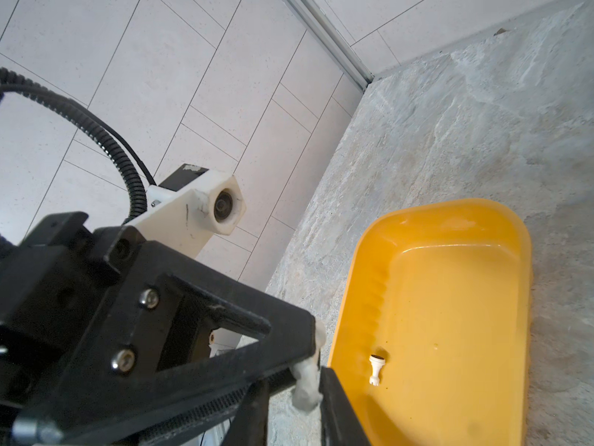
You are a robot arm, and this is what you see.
Prompt: what's the real distance the surface at (261,70) to the surface at (170,279)
Roughly is fine.
Response: Approx. 56 centimeters

Prompt: Along the viewing direction, how far away is the surface at (269,235)? Roughly is fine.
Response: Approx. 63 centimeters

Prompt: Need depth of the surface at (374,419) from the camera. Roughly is fine.
Response: Approx. 27 centimeters

Prompt: How far away from the viewer does the surface at (170,279) sit? Roughly is fine.
Response: Approx. 10 centimeters

Prompt: Find which of the surface at (261,70) and the surface at (188,211) lies farther from the camera.
Response: The surface at (261,70)

Prompt: depth check: the surface at (541,224) beyond the surface at (413,196)? Write 1 for yes and 0 for no.
Response: 0

